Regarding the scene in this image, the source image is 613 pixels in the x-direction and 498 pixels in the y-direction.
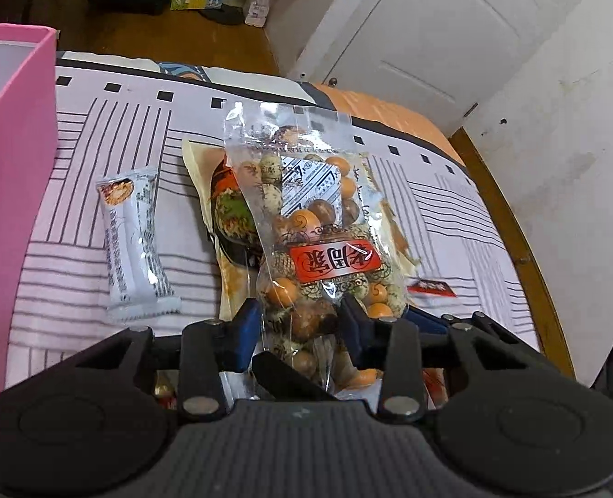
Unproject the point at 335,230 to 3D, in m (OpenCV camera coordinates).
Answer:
(0.016, -0.010, 0.186)

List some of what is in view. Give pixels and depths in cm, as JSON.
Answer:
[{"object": "nut bag", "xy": [317, 228], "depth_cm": 18.2}, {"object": "white bar", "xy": [134, 242], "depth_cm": 18.4}]

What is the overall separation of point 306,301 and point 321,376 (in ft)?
0.126

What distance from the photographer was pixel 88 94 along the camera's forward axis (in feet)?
0.808

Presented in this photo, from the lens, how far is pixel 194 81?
0.322m

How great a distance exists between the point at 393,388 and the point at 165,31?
56.51 inches

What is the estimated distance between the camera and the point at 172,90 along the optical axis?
11.71 inches

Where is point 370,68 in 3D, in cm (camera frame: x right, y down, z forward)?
(25.9, -71.6, 122.2)

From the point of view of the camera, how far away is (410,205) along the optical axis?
36.5 centimetres

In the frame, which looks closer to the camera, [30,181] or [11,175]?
[11,175]

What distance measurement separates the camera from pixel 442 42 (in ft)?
3.731

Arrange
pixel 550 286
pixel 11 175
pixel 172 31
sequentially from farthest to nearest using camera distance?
pixel 550 286 → pixel 172 31 → pixel 11 175

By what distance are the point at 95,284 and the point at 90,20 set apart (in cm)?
134.0

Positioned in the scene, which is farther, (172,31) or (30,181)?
(172,31)

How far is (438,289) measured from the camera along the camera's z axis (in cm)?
28.9

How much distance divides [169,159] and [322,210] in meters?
0.147

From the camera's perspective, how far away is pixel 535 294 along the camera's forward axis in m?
1.306

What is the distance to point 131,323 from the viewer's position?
0.184 m
